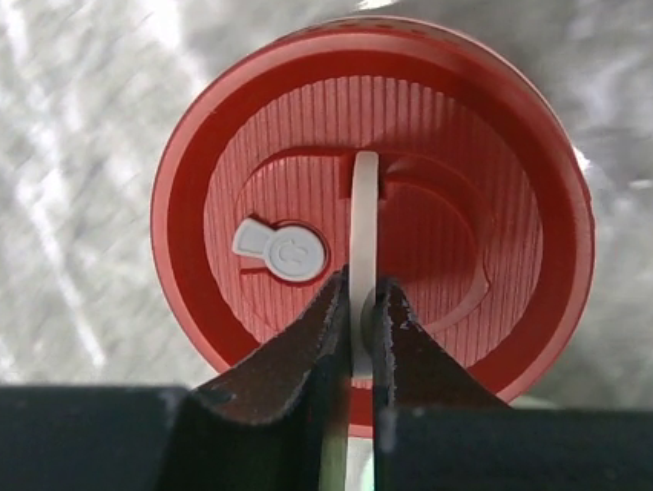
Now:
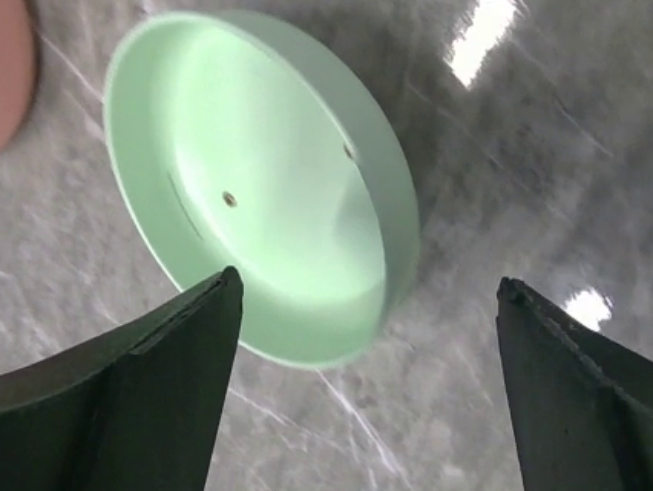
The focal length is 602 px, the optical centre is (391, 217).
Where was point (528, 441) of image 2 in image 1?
on the gripper
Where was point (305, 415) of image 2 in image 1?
out of view
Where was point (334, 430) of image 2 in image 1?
out of view
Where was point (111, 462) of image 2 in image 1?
on the gripper
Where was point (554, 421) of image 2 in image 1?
on the gripper
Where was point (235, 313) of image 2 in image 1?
on the gripper
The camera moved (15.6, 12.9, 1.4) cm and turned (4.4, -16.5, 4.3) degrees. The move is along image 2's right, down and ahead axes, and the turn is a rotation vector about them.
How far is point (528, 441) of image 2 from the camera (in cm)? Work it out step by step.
Same point in image 1: it moves with the camera, so can't triangulate
Depth ≈ 11.9 cm
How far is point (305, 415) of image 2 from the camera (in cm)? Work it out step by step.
Same point in image 1: out of view, so can't triangulate
Depth ≈ 24.0 cm
